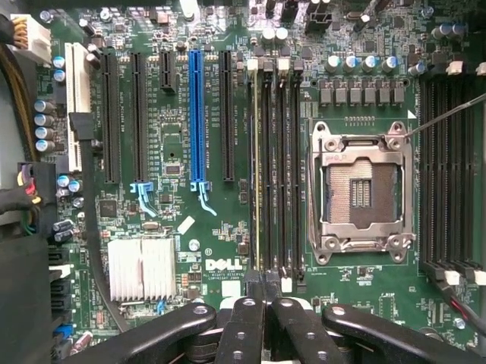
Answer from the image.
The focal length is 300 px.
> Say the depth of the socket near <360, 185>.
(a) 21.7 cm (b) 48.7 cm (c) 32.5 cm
a
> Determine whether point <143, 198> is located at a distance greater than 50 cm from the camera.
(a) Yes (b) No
b
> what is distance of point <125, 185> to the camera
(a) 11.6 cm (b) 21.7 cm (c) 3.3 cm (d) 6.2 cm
b
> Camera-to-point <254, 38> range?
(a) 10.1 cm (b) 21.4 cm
b
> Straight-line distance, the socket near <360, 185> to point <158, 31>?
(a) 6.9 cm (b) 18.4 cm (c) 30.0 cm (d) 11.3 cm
b
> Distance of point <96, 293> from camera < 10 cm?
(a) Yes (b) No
b
